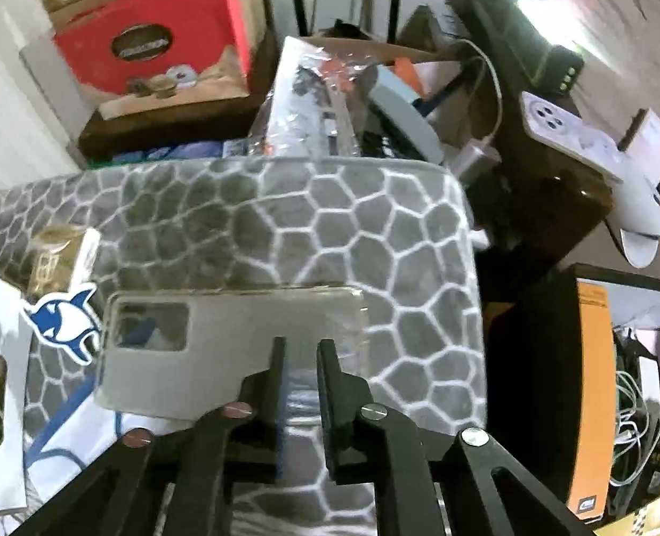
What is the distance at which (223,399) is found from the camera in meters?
0.166

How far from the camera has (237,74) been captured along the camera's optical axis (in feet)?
1.570

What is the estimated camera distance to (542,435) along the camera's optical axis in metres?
0.139

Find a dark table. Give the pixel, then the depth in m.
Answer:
(548, 185), 0.289 m

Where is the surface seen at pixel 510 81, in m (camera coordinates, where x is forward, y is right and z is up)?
(0.345, 0.253, 0.249)

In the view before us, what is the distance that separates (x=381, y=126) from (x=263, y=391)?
46.3 centimetres

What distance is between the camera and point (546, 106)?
11.73 inches

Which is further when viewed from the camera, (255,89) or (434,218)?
(255,89)

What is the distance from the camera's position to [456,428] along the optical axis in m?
0.162

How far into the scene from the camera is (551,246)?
34.5 centimetres

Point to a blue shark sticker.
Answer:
(64, 323)

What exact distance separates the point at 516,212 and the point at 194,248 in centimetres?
35.9

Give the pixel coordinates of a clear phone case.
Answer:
[223, 350]

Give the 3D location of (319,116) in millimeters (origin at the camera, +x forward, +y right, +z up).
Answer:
(480, -13, 239)

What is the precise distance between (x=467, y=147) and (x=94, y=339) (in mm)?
471

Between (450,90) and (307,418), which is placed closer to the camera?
(307,418)

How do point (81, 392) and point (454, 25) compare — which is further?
point (454, 25)

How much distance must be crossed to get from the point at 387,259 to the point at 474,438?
5.67 inches

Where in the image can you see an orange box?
[591,397]

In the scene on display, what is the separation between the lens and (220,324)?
0.184 meters

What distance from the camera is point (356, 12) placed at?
728 mm
